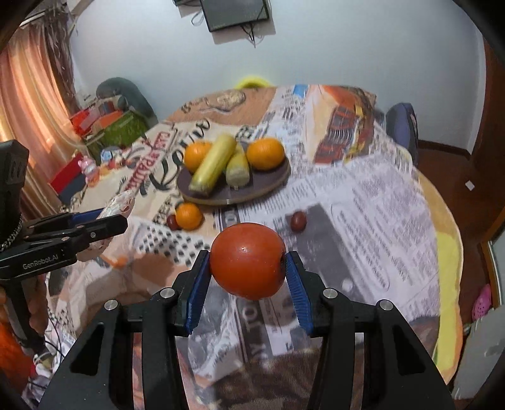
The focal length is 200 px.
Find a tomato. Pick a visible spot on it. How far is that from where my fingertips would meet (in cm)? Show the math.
Where the fingertips would meet: pixel (248, 262), depth ≈ 12.9 cm
Tomato: pixel (248, 260), depth ≈ 10.5 cm
Forward = object depth - fingertip depth = 10.5 - 12.9 = -2.4 cm
Right of the fingertips ≈ 0.0 cm
Down from the fingertips ≈ -0.8 cm
Total distance = √(forward² + right² + down²) = √((-2.4)² + 0.0² + (-0.8)²) = 2.5 cm
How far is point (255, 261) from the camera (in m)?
0.105
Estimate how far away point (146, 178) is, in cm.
37.5
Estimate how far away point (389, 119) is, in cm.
96.2
